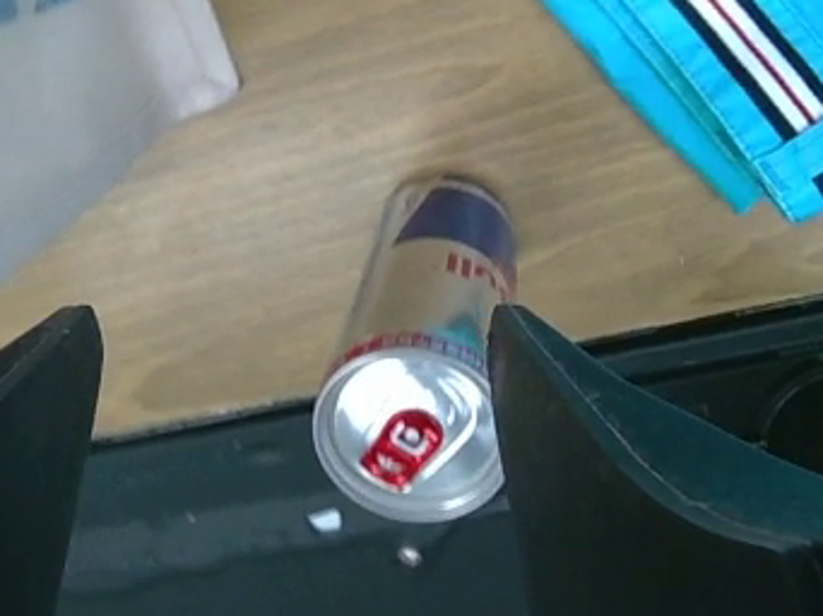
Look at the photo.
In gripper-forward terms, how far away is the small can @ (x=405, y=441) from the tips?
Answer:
Approximately 29 mm.
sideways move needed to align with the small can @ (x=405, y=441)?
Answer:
It comes to 26 mm right.
